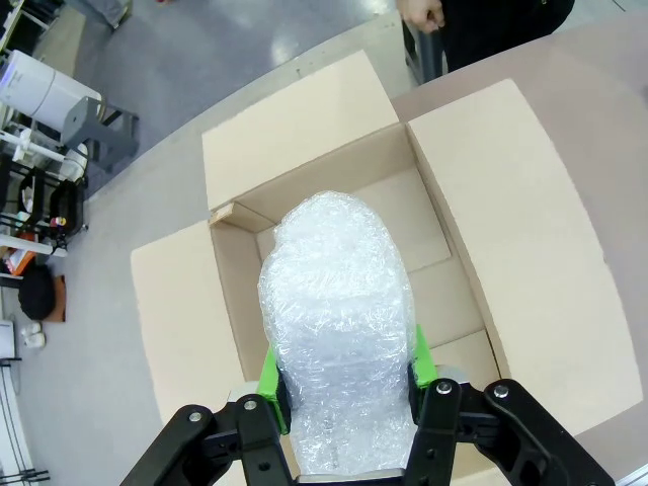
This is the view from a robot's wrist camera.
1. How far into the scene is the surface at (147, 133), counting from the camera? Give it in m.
~1.98 metres
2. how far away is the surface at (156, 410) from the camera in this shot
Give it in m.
~1.62 metres
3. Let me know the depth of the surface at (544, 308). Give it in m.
~0.27 metres
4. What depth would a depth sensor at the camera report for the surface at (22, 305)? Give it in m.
~2.07 metres
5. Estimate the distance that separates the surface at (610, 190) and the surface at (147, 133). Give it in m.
~2.24 metres
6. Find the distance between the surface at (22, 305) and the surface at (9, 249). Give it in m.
~0.44 metres
